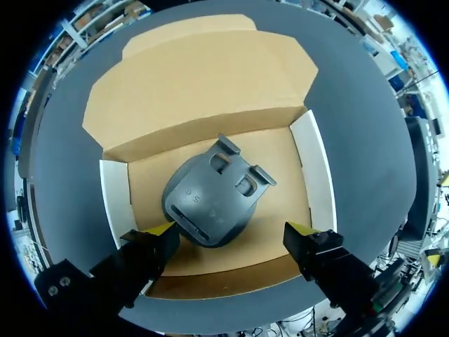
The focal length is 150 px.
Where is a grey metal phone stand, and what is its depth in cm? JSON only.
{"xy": [211, 196], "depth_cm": 12.4}
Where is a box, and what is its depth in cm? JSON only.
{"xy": [195, 78], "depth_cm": 11.2}
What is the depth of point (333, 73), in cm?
16.2
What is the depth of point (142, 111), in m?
0.106
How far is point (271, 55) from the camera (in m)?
0.119
